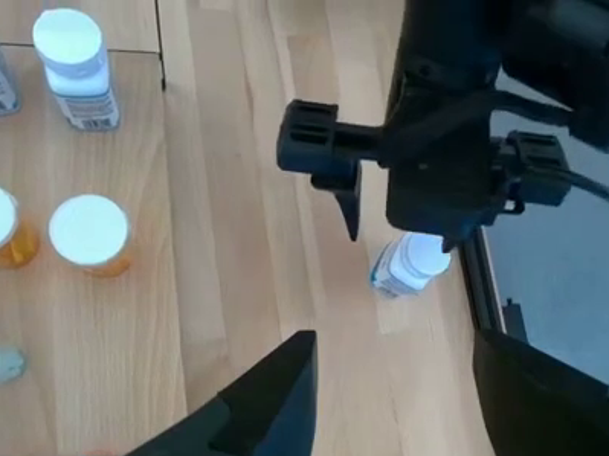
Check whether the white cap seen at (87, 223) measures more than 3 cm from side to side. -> Yes.
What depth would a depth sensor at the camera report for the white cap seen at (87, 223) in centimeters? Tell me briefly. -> Depth: 30.6 cm.
